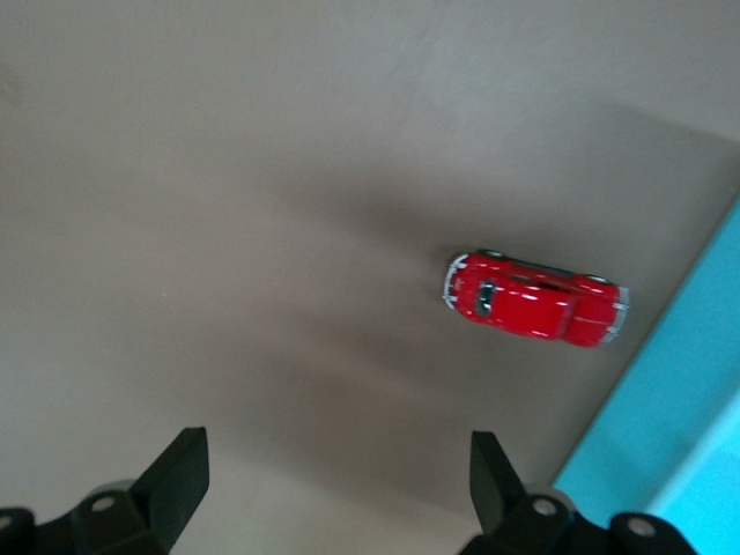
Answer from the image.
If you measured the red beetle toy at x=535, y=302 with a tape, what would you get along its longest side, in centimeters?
11.4 centimeters
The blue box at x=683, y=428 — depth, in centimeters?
22.5 centimeters
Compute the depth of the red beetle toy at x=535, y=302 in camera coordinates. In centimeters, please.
26.3 centimeters
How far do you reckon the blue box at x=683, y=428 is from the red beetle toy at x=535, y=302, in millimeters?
96 millimeters
